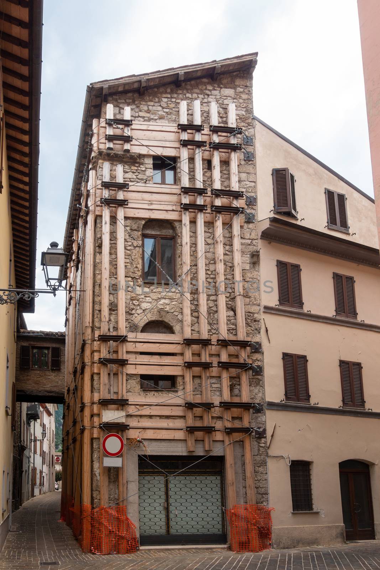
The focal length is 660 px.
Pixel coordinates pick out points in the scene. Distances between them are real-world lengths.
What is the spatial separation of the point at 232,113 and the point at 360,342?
781 centimetres

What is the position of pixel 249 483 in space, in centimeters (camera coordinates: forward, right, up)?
(1658, 150, -496)

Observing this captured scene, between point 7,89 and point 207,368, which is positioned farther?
point 207,368

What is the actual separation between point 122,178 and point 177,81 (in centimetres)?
364

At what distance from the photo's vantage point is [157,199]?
60.0ft

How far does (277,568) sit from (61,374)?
56.7 feet

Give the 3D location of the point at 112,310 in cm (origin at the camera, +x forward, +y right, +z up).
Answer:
(1719, -201, -65)

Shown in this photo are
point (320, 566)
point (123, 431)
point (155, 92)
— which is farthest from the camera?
point (155, 92)

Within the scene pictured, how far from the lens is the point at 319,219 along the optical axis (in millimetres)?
20156

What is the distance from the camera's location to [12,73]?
12227 mm

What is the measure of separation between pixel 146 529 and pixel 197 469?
6.22 ft

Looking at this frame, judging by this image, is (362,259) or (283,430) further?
(362,259)

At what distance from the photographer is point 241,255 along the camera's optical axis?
18.4 metres

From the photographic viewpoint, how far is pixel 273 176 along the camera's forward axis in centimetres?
1945

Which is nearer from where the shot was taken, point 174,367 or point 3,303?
point 3,303

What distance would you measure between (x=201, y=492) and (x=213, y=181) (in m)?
8.40

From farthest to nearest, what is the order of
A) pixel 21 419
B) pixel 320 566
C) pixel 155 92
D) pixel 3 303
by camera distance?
pixel 21 419 → pixel 155 92 → pixel 320 566 → pixel 3 303

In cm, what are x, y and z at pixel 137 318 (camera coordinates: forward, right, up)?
(1731, -137, -88)

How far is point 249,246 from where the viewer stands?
61.2ft

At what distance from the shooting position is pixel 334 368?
19.0 meters

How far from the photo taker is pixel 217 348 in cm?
1741

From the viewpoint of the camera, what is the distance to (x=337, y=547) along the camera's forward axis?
1658 centimetres

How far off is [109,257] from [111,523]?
261 inches
